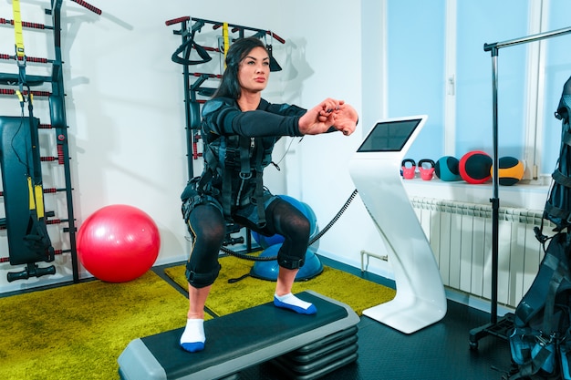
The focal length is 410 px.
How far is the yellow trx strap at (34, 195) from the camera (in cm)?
301.4
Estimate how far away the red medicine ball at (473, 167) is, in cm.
264.8
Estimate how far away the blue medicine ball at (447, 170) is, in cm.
284.2
